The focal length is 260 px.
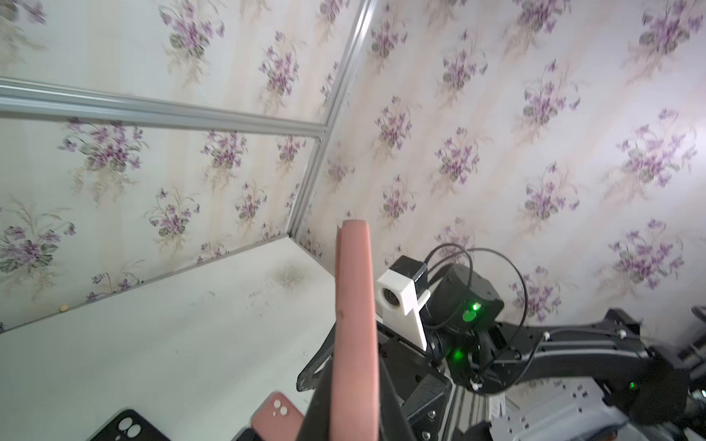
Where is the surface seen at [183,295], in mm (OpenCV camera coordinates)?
(-404, 168, 633)

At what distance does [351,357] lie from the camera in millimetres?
69

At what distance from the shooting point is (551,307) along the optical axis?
0.686 meters

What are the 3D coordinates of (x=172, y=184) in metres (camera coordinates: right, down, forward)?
(-0.417, -0.079, 0.615)

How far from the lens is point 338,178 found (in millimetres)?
942

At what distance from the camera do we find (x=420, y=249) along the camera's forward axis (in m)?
0.839

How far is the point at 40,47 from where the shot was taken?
0.377 meters

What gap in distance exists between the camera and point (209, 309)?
0.629m

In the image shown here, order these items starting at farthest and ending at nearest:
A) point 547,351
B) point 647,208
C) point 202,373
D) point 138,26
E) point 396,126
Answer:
point 396,126, point 647,208, point 202,373, point 138,26, point 547,351

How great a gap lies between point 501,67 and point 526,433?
72.8cm

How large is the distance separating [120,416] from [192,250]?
1.261 ft

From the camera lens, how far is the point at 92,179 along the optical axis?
49.1cm

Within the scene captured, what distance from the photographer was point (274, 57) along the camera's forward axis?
2.148 ft

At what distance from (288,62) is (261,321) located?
2.045 ft

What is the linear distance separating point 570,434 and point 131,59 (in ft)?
3.034

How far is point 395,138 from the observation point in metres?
0.819

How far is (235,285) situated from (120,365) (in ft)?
0.897

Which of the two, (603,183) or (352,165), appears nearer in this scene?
(603,183)

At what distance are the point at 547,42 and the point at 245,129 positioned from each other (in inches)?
28.58

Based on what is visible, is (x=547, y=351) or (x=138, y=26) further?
(x=138, y=26)

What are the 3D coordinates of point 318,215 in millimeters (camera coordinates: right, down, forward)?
(-131, -19, 1011)

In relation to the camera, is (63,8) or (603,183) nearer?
(63,8)

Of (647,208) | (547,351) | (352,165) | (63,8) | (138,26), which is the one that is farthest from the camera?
(352,165)
